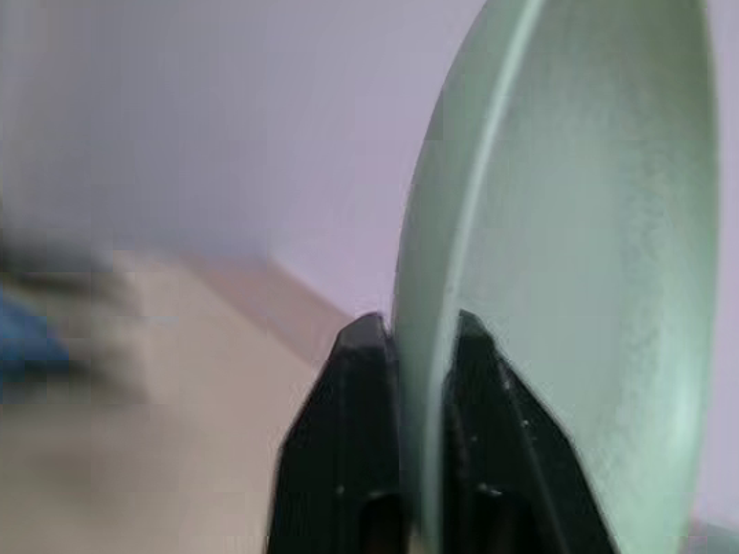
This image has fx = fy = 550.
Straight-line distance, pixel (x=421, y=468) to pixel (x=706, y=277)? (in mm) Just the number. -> 172
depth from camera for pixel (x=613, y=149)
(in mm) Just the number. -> 160
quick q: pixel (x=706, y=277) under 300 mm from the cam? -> Yep.
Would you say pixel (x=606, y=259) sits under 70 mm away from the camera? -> Nope.
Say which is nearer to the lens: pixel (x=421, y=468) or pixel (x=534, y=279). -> pixel (x=421, y=468)
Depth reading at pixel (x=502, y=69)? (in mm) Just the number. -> 69
